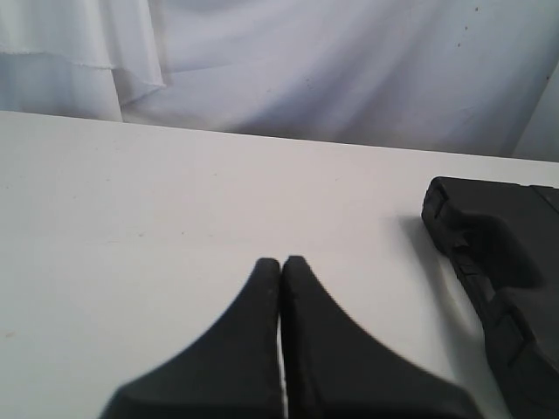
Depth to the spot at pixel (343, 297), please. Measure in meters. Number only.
0.389
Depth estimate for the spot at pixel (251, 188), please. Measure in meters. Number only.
0.546
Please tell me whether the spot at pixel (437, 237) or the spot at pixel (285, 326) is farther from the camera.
spot at pixel (437, 237)
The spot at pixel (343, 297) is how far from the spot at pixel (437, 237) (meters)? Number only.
0.131
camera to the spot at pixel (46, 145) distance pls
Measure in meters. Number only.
0.613
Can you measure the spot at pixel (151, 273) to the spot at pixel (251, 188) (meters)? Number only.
0.187
